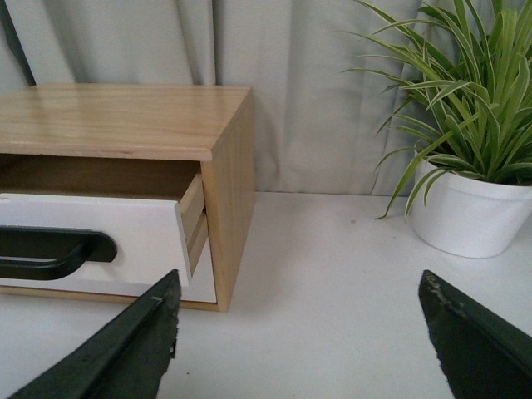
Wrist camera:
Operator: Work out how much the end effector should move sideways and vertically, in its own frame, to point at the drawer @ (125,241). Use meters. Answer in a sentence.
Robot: To line the gripper up with the drawer @ (125,241) in its own frame, it should move 0.116m left and 0.081m down.
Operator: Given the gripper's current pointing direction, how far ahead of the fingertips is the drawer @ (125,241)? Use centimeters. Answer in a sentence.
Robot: Along the tool axis, the drawer @ (125,241) sits beyond the tool tip by 12.6cm.
